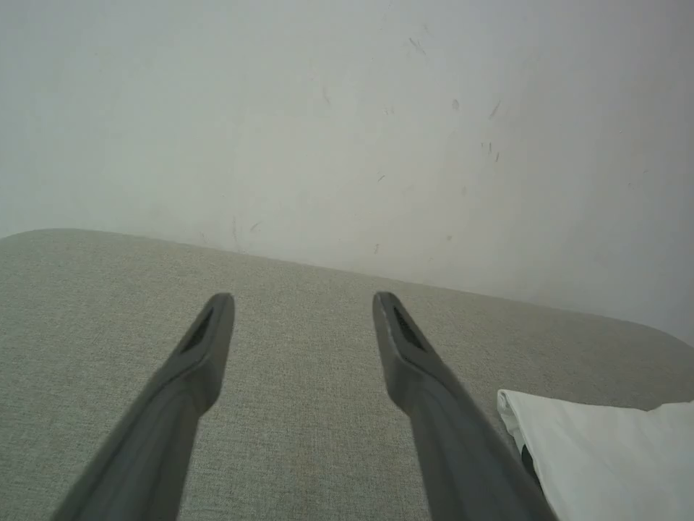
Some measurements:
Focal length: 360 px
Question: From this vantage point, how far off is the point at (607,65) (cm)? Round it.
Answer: 54 cm

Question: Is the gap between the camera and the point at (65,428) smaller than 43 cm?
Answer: yep

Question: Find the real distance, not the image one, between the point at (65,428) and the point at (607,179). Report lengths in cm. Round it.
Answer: 79 cm

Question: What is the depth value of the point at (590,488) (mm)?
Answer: 272 mm

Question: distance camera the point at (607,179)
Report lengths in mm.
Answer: 629 mm

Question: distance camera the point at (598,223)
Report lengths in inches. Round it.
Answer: 26 in

